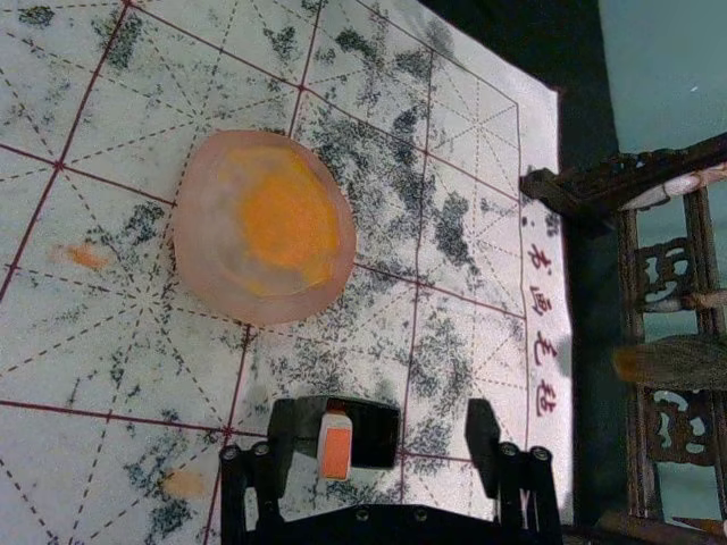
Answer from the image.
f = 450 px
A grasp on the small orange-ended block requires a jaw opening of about 1 centimeter.
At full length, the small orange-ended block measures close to 2 centimeters.
